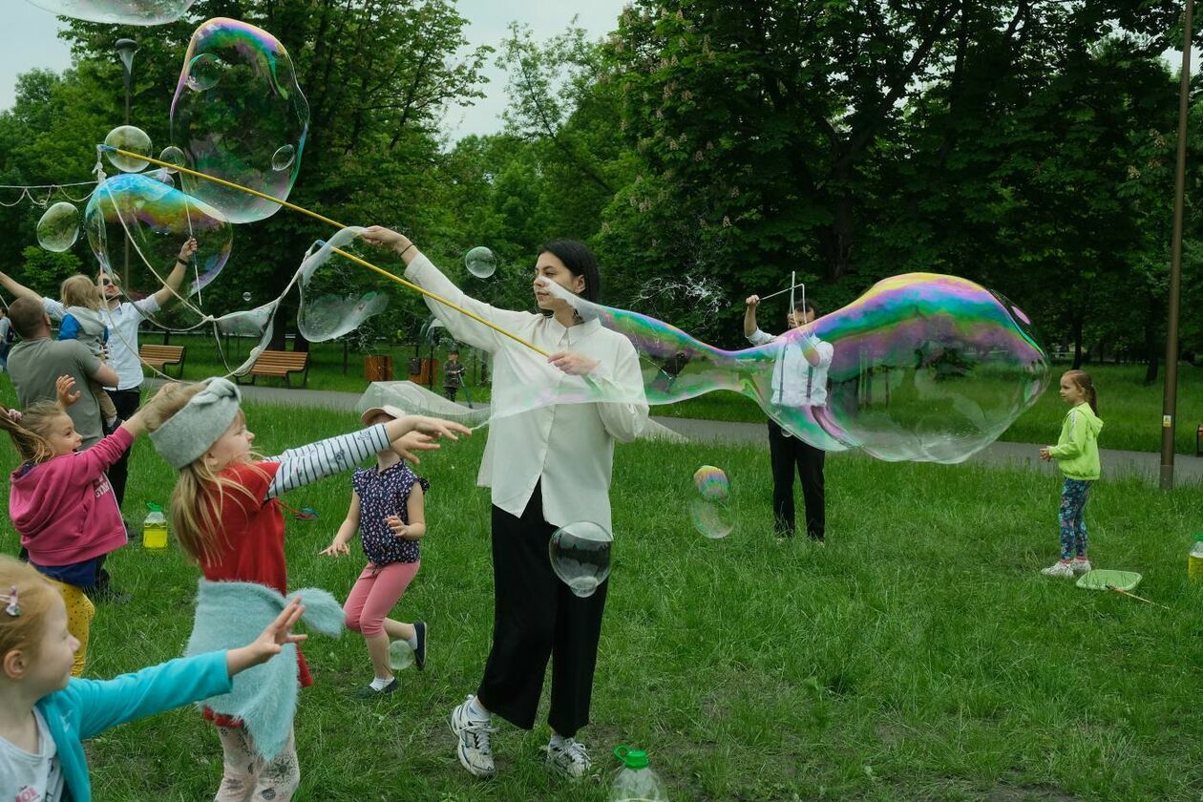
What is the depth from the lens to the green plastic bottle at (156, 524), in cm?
735.2
